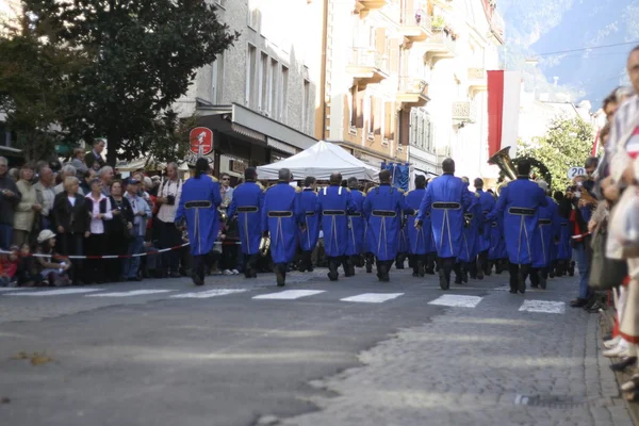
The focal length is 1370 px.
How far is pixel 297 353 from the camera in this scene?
9.59m

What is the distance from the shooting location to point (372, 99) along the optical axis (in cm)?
6172

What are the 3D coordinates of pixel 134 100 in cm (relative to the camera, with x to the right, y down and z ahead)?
(-338, -205, 2498)

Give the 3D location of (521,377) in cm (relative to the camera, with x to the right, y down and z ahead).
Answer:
(134, 109, 905)

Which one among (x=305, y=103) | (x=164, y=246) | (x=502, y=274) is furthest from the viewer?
(x=305, y=103)

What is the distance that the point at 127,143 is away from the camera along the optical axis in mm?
26188

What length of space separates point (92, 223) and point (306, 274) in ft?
21.2

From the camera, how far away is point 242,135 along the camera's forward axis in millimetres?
39875

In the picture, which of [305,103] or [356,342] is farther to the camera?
[305,103]

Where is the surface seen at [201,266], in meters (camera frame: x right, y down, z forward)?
(-1.71, 0.78, 19.81)

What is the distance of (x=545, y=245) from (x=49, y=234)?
7.42 meters

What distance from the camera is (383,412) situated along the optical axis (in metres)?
7.10

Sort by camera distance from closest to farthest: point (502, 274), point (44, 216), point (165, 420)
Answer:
point (165, 420) < point (44, 216) < point (502, 274)

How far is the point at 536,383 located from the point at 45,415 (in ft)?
11.5

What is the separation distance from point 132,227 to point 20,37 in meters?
3.81

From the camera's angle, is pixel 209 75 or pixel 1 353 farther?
pixel 209 75

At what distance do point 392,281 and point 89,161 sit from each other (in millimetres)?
5465

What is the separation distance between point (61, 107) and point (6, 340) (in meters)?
13.8

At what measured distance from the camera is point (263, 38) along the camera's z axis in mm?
44312

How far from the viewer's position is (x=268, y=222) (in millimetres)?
21203

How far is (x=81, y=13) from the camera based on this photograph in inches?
990

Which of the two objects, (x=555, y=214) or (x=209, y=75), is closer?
(x=555, y=214)

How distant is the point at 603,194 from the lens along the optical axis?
26.2ft
